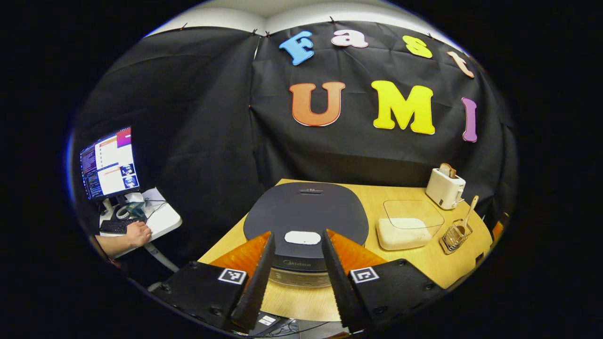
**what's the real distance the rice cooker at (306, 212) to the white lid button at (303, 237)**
2.4 in

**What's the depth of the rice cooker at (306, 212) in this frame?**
8.8 in

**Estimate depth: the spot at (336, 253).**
3.7 in

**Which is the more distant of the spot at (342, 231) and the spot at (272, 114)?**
the spot at (272, 114)

